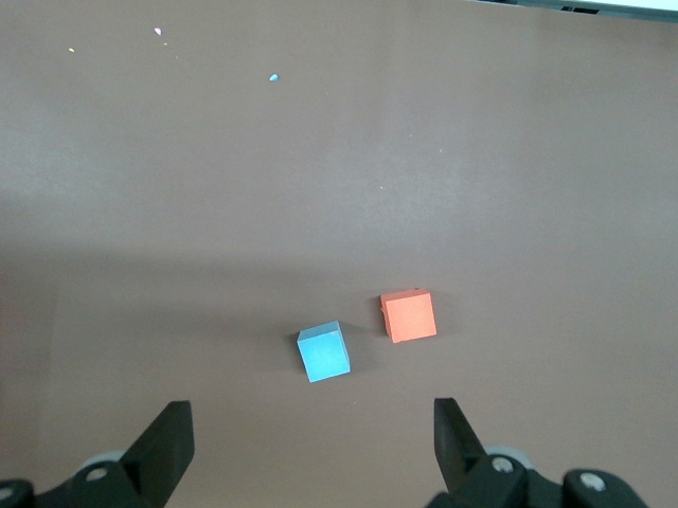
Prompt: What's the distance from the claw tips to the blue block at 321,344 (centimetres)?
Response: around 40.3 cm

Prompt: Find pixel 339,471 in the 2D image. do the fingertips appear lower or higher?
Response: higher

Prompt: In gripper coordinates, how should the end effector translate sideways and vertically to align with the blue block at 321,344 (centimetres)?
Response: left: 1.3 cm; down: 10.7 cm

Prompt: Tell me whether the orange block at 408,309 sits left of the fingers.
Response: no

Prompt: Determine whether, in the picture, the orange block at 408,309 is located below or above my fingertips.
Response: above

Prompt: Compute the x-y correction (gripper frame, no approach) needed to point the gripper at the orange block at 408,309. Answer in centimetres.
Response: right: 10.5 cm; down: 5.9 cm

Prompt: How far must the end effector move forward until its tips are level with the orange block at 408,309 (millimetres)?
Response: around 388 mm

